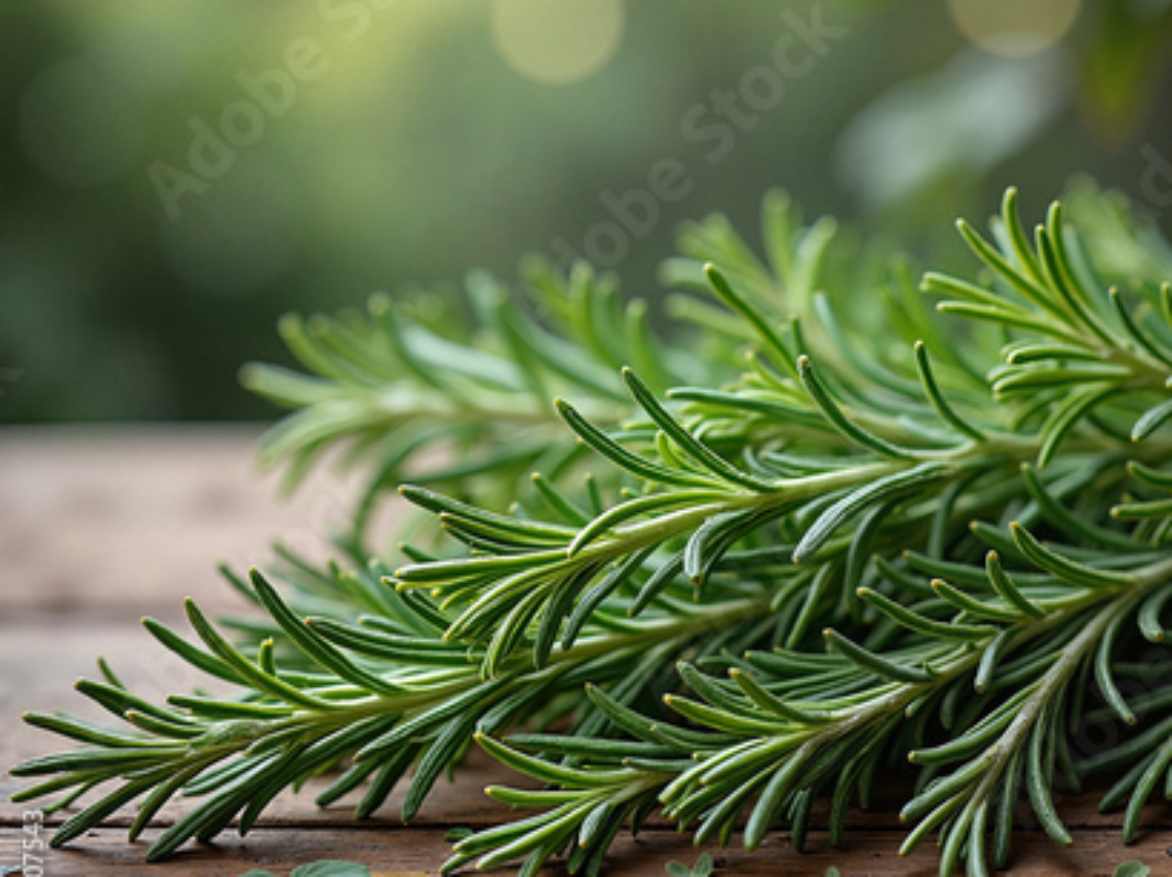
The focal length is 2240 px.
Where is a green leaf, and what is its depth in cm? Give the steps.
Position in the image: (952, 121)
Endpoints: (843, 170), (1070, 73)
Span in pixels = √((1070 - 843)² + (170 - 73)²) = 247 px
Physical span ≈ 4.7 cm
Depth = focal length · physical span / span in pixels = 2240 · 4.7 / 247 = 42.6 cm
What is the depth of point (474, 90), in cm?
64.9
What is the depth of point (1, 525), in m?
0.380
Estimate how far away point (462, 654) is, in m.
0.268
